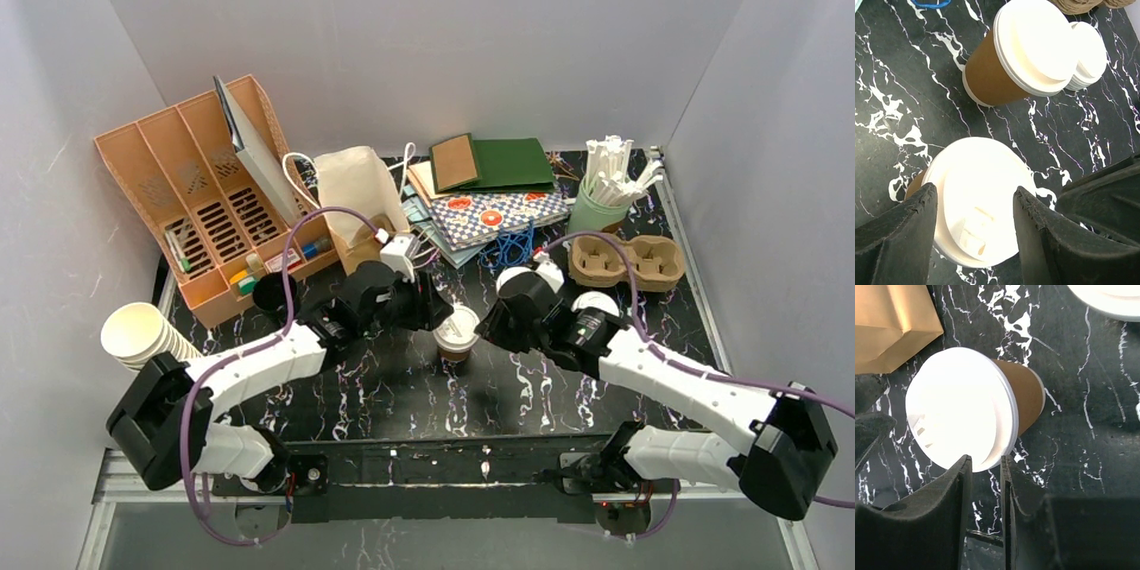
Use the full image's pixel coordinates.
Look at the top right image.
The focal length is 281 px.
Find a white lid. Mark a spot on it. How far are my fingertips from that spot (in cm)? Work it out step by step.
Where the fingertips would meet: at (974, 191), depth ≈ 14.9 cm
White lid: at (981, 194), depth ≈ 17.9 cm
Ahead = object depth − fingertip depth = 17.9 − 14.9 = 3.0 cm
Right of the fingertips ≈ 0.4 cm
Down from the fingertips ≈ 0.6 cm
Straight-line distance = √(ahead² + right² + down²) = √(3.0² + 0.4² + 0.6²) = 3.1 cm
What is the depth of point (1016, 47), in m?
0.222
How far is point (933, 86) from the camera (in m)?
0.291
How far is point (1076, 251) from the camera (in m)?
0.062
